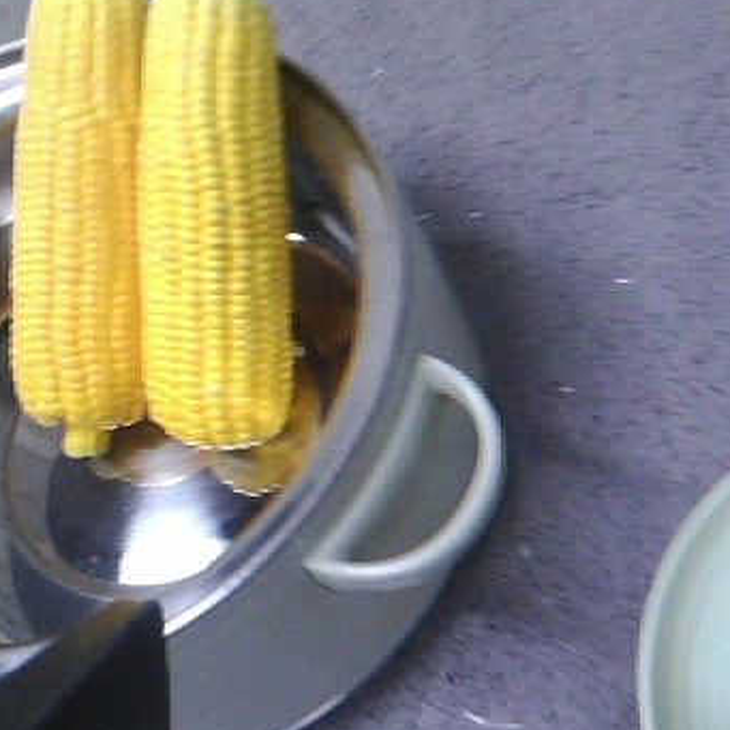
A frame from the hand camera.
- Distance, please: fingertips to the corn @ 75,287. Answer in cm.
= 28.8
